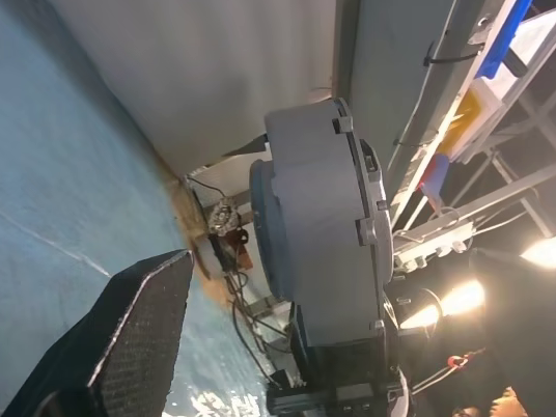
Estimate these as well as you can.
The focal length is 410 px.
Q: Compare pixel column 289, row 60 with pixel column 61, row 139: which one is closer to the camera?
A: pixel column 61, row 139
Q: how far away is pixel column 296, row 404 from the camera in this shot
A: roughly 0.220 m
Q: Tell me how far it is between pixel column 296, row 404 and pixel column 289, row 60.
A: roughly 0.770 m
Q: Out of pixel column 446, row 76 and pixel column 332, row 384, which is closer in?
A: pixel column 332, row 384
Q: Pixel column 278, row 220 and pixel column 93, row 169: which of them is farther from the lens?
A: pixel column 93, row 169
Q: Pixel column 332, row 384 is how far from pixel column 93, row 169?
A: roughly 0.330 m
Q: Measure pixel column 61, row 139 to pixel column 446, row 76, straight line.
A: roughly 0.388 m
